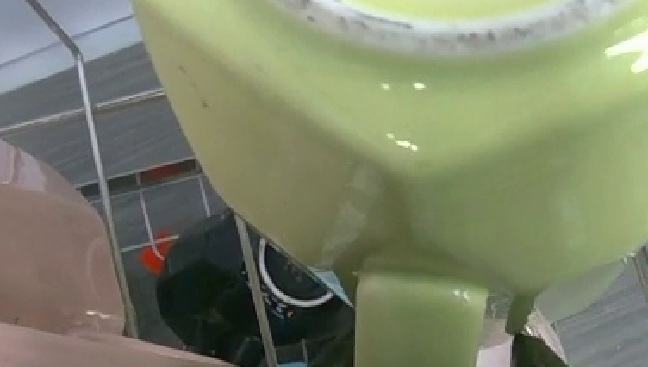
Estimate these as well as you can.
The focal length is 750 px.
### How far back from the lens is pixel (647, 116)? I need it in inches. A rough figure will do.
approximately 3 inches

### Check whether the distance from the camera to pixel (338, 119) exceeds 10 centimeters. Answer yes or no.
no

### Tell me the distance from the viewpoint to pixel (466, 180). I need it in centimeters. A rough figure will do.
approximately 8 centimeters

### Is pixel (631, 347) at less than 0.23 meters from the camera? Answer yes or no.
no

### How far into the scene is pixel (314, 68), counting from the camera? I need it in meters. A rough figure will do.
approximately 0.08 meters

